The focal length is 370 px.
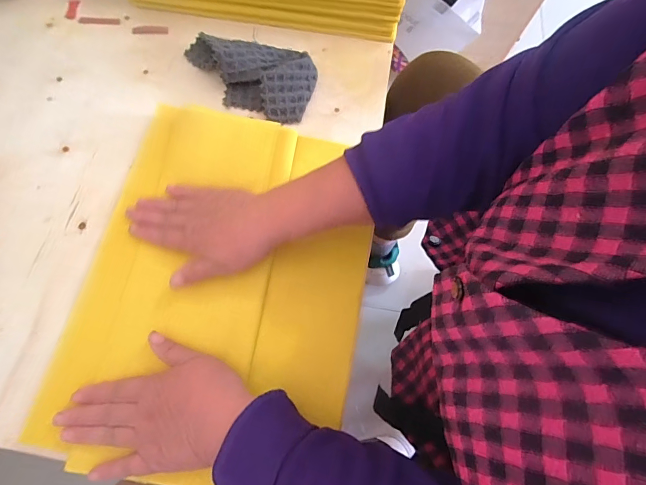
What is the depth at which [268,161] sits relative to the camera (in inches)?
16.55

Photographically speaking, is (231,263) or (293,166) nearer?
(231,263)

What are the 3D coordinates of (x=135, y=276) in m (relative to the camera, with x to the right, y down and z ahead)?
(-0.194, 0.035, 0.375)

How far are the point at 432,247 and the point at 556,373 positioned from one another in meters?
0.261

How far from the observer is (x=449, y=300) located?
23.5cm

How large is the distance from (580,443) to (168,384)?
287mm

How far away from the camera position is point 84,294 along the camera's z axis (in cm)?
37.2

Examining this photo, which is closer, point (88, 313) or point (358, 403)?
point (88, 313)

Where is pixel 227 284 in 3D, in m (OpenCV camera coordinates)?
(-0.096, 0.042, 0.369)

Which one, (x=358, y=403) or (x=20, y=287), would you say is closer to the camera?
(x=20, y=287)

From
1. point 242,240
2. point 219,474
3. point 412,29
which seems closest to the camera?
point 219,474

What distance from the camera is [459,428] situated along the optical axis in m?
0.224

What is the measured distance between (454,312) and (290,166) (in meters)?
0.266

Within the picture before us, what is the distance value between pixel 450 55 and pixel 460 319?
387 millimetres

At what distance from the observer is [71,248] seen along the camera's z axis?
0.390 m

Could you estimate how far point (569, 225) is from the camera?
19.9 cm

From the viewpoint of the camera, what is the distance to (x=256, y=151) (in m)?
0.419

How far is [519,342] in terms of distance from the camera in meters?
0.184

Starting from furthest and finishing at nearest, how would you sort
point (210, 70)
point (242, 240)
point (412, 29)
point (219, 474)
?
1. point (412, 29)
2. point (210, 70)
3. point (242, 240)
4. point (219, 474)

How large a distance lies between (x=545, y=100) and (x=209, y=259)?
0.293 metres

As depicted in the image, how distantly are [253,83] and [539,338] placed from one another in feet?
1.357

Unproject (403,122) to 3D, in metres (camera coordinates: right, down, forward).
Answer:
(0.068, -0.103, 0.312)

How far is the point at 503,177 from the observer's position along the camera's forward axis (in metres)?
0.295
